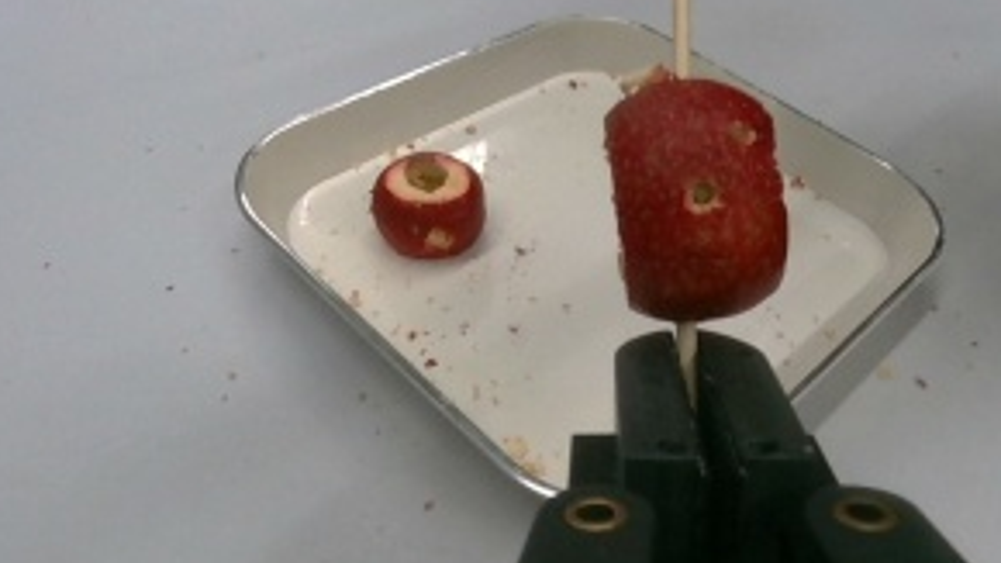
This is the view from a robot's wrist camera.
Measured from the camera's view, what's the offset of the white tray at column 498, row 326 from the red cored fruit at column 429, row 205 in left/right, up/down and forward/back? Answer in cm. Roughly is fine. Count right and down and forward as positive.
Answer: 2, 3, 0
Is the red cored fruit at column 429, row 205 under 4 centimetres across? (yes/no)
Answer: Yes
